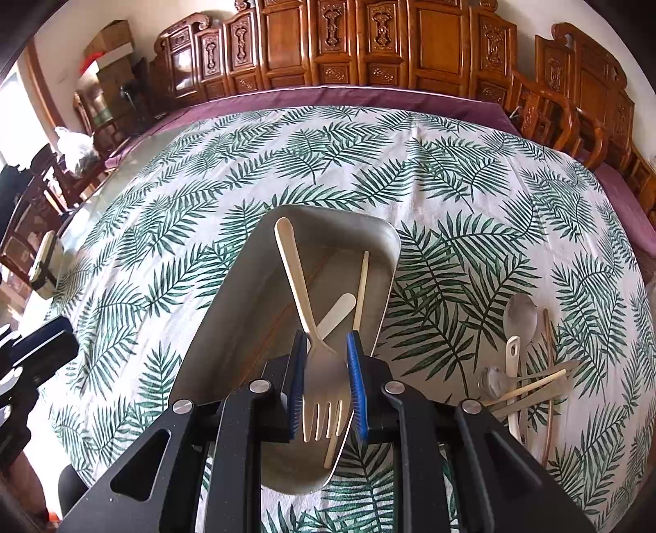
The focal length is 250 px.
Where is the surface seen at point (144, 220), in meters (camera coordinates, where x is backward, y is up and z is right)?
(-0.336, 0.094, -0.304)

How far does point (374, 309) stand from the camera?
21.0 centimetres

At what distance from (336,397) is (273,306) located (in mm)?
125

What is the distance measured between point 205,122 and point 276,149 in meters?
0.358

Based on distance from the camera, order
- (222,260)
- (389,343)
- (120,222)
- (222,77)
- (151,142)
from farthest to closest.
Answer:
1. (222,77)
2. (151,142)
3. (120,222)
4. (222,260)
5. (389,343)

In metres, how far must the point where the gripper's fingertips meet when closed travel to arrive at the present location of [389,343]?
0.087

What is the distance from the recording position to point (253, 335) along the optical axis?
8.37 inches

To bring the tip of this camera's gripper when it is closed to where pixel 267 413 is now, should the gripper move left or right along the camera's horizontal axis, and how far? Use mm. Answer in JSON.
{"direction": "left", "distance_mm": 19}

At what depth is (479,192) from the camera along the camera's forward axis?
0.280m

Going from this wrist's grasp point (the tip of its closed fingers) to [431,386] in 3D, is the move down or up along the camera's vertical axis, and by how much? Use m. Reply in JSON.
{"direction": "down", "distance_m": 0.050}

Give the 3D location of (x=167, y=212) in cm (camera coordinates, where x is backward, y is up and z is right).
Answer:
(-32.5, 10.0, -24.5)

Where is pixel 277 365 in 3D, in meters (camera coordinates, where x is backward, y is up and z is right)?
(-0.092, -0.034, -0.019)

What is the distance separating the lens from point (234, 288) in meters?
0.194

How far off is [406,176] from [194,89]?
1525 millimetres

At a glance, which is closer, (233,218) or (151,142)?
(233,218)

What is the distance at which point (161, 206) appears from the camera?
1.134 feet

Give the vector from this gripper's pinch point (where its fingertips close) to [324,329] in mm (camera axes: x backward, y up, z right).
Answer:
(-72, -6, -3)

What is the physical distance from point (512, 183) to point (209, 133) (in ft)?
2.060

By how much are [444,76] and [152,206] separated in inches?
44.45

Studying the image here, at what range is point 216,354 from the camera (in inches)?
7.17

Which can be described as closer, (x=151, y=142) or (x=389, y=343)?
(x=389, y=343)

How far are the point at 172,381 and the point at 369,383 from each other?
0.684ft

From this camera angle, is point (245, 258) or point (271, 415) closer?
point (271, 415)

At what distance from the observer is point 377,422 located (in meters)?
0.067

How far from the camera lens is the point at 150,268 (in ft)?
0.902

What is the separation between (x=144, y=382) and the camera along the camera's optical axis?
195mm

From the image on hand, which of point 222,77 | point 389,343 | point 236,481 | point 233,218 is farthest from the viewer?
point 222,77
